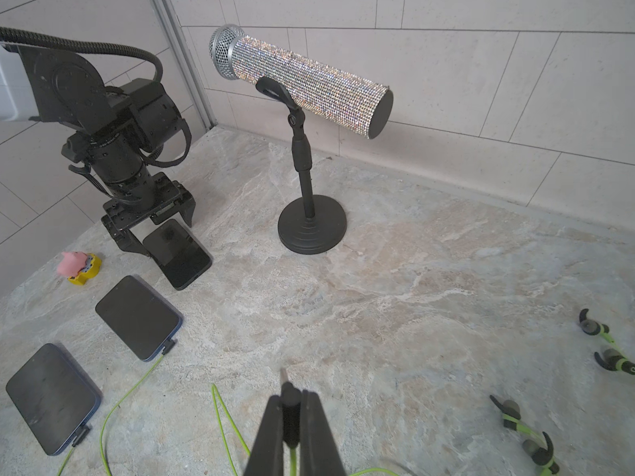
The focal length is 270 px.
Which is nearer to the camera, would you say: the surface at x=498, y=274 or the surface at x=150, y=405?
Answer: the surface at x=150, y=405
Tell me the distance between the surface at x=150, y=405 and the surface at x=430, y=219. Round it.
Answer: 47 centimeters
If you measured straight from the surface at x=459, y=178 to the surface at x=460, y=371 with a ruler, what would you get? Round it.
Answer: 28 centimeters
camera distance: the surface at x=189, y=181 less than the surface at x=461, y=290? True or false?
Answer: false
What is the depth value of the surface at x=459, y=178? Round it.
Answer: 47 centimeters
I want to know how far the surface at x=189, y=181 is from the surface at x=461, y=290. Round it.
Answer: 55 centimeters
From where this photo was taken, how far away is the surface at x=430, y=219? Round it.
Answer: 45 centimeters
